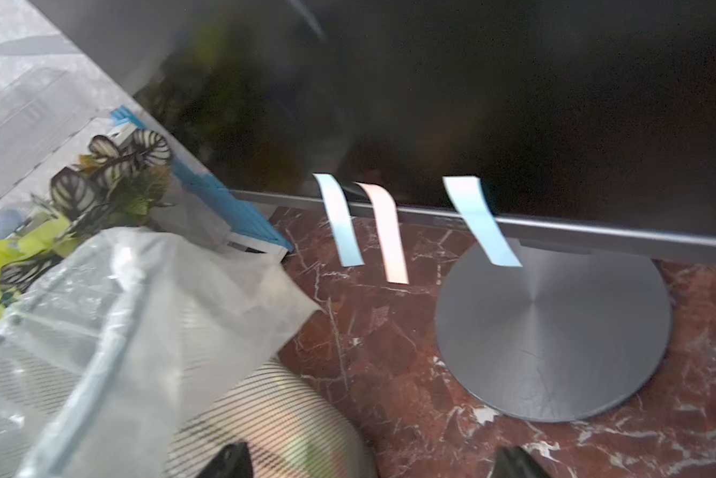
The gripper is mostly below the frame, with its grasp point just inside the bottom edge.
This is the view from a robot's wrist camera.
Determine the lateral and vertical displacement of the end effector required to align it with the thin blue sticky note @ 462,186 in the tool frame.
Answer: 4.7 centimetres to the right; 3.2 centimetres up.
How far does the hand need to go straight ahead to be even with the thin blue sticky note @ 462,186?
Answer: 12.1 centimetres.
